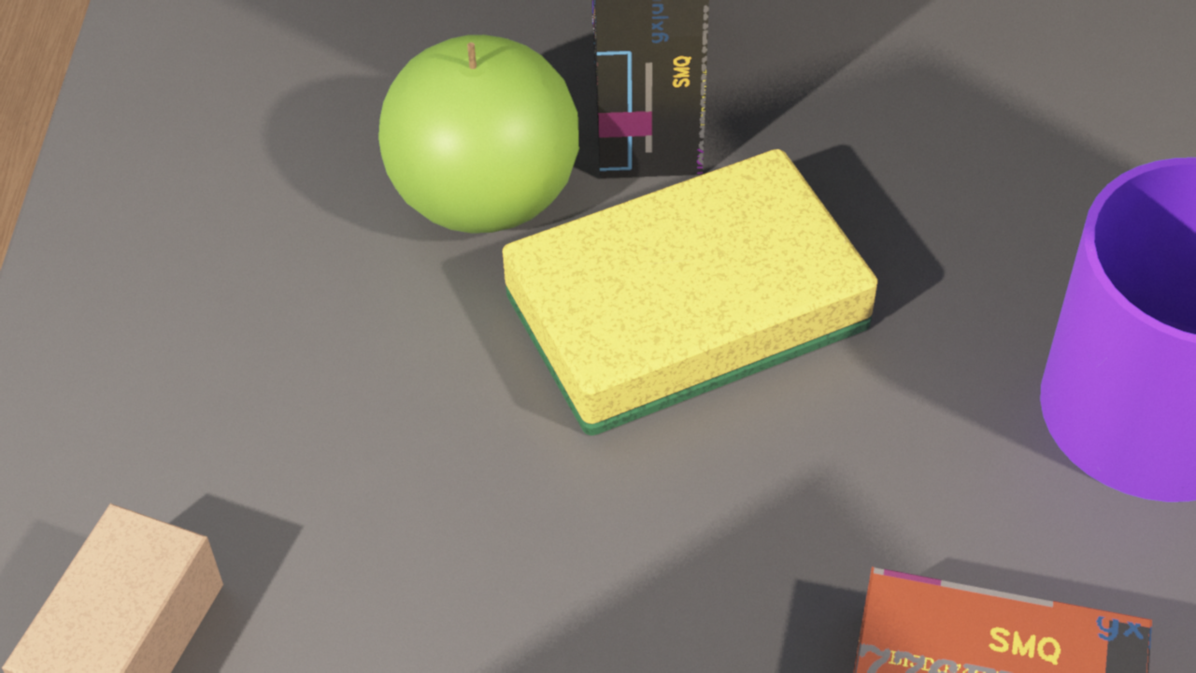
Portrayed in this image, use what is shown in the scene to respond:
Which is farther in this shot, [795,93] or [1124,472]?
[795,93]

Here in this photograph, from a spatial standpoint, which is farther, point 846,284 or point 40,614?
point 846,284

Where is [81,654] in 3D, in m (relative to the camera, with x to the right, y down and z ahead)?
(-0.151, 0.093, 0.555)

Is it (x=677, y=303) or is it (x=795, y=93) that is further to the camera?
(x=795, y=93)

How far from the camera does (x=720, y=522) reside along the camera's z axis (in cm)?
61.5

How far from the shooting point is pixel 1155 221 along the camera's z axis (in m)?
0.619

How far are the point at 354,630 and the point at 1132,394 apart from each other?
252mm

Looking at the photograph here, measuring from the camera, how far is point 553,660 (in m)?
0.585

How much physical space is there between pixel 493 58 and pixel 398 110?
0.124 ft

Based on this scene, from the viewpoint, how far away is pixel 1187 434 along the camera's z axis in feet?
1.928

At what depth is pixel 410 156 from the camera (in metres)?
0.654

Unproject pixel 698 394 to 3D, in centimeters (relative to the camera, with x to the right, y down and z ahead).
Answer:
(3.4, 2.0, 64.6)

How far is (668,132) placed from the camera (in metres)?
0.691

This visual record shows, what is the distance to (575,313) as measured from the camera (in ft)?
2.087

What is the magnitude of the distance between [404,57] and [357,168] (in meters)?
0.062

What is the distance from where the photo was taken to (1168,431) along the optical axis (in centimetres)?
58.8

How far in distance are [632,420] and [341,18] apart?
234mm
